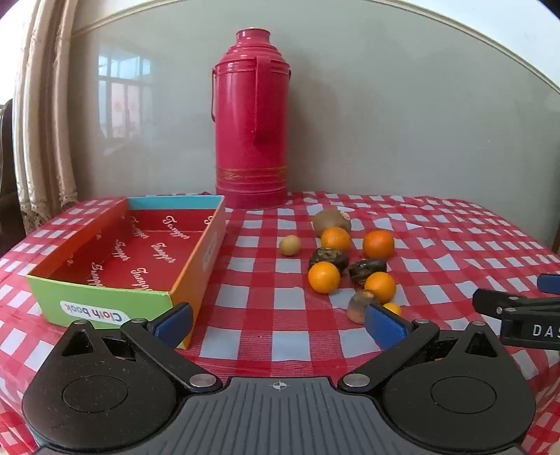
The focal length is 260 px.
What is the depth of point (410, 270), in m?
0.295
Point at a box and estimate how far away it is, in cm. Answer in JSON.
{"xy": [142, 258], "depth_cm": 30.2}
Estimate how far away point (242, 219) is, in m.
0.437
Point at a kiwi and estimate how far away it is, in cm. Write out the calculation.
Pixel: (327, 218)
Opposite edges: (312, 224), (349, 219)
Span in the image = sqrt((349 - 312)^2 + (224 - 219)^2) = 37 px
Physical span: about 5.3 cm
Distance = focal length * physical span / span in the image = 260 * 5.3 / 37 = 37.2 cm
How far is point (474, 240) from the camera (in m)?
0.379
